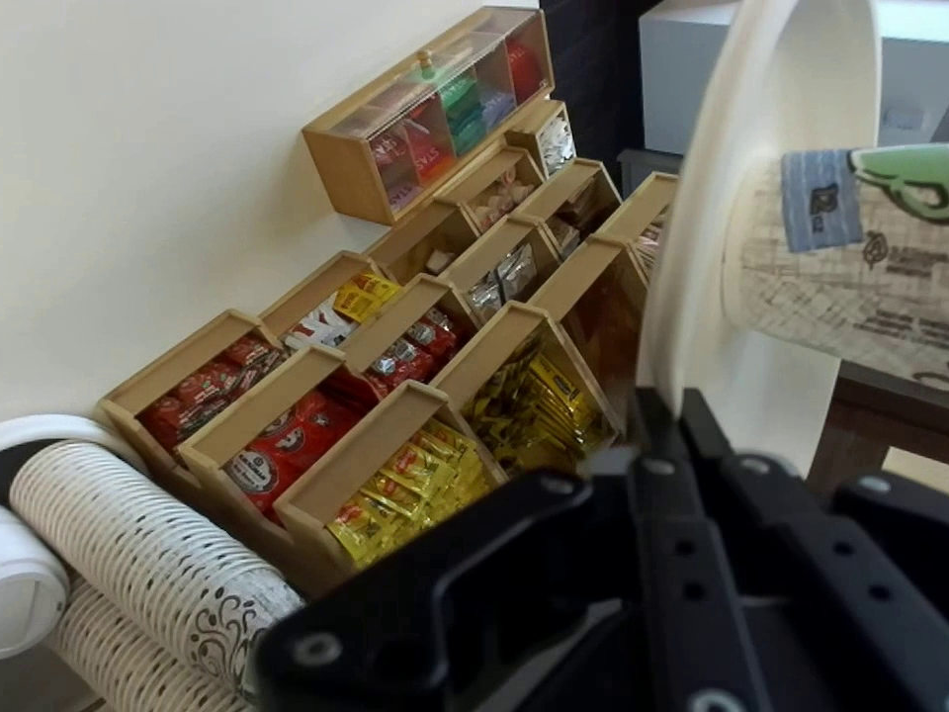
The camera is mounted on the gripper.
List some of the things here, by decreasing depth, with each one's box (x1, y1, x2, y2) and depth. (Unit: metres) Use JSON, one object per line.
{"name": "wooden condiment organizer", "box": [504, 99, 572, 177], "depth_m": 1.072}
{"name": "wooden condiment organizer", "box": [435, 144, 544, 234], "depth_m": 1.021}
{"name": "wooden condiment organizer", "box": [515, 158, 621, 254], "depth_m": 1.014}
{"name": "wooden condiment organizer", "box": [366, 203, 479, 284], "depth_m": 0.935}
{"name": "wooden condiment organizer", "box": [440, 215, 560, 302], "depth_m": 0.930}
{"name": "wooden condiment organizer", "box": [529, 232, 647, 419], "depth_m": 0.892}
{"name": "wooden condiment organizer", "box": [260, 251, 387, 350], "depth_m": 0.848}
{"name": "wooden condiment organizer", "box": [343, 275, 478, 373], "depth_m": 0.820}
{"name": "wooden condiment organizer", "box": [302, 7, 555, 224], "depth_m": 0.786}
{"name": "wooden condiment organizer", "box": [98, 310, 279, 509], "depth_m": 0.700}
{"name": "wooden condiment organizer", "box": [179, 346, 344, 594], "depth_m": 0.637}
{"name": "wooden condiment organizer", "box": [276, 381, 506, 578], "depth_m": 0.580}
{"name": "stacked paper cups", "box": [10, 442, 302, 710], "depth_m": 0.533}

